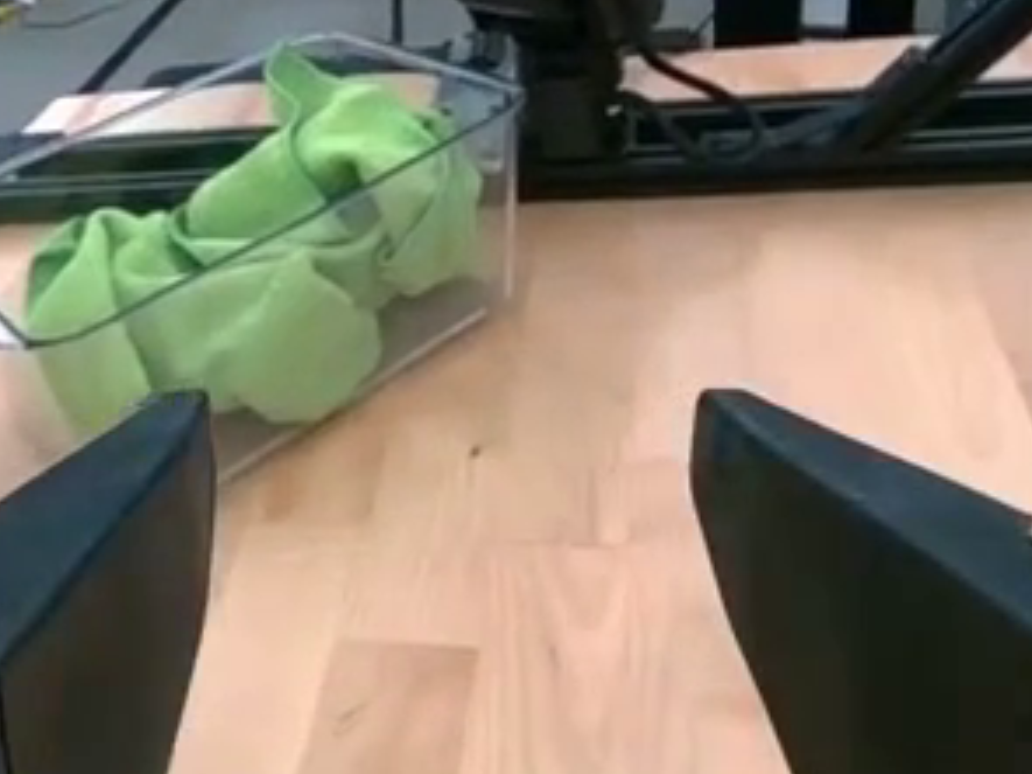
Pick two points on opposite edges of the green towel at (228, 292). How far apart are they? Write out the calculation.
True size ≈ 20.4 cm
Edges: (70, 418), (446, 121)
Size in the image = √((446 - 70)² + (418 - 121)²) = 479 px
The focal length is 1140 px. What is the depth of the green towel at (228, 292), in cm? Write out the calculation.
Distance = focal length · true size / size in the image = 1140 · 20.4 / 479 = 48.6 cm
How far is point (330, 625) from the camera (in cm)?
39.0
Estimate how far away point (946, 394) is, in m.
0.428
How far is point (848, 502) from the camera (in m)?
0.080
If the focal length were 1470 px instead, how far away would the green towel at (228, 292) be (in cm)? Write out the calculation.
Distance = focal length · true size / size in the image = 1470 · 20.4 / 479 = 62.6 cm
